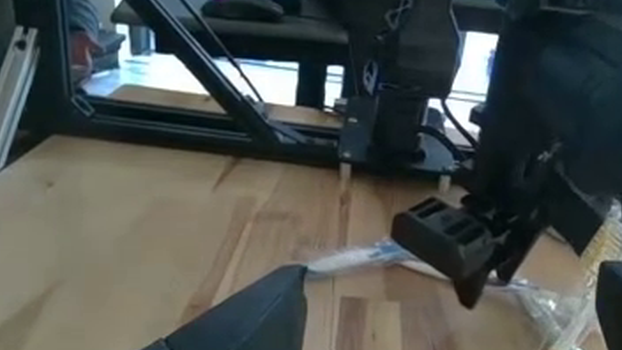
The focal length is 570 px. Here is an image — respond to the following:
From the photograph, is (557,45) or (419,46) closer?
(557,45)

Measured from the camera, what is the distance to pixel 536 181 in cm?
32.4

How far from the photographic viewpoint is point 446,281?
451 millimetres

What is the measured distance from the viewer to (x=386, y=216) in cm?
54.1

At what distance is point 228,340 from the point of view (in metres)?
0.076

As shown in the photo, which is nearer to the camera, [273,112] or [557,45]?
[557,45]

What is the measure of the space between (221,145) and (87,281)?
0.242 meters

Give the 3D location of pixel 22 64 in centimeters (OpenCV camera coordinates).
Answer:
(-26.9, -10.4, 59.2)

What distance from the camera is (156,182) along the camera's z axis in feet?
1.867

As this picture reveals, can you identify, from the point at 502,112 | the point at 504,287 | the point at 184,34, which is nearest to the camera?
the point at 502,112

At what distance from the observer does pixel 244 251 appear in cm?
47.5

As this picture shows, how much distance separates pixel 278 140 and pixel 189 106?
146mm

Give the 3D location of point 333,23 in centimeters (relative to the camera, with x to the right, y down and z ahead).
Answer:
(4.1, -25.7, 98.3)

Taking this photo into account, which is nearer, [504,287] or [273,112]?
[504,287]

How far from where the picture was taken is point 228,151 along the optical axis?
637mm

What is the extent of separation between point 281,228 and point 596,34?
0.322m

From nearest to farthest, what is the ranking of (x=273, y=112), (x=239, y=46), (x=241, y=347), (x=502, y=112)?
(x=241, y=347)
(x=502, y=112)
(x=273, y=112)
(x=239, y=46)

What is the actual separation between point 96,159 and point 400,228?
0.375m

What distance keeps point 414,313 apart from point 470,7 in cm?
71.2

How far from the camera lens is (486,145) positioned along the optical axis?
1.109 feet

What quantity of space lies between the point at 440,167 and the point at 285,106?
236mm

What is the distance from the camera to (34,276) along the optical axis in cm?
42.9

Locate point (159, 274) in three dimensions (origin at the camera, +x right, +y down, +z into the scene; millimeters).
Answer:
(-107, 73, 439)
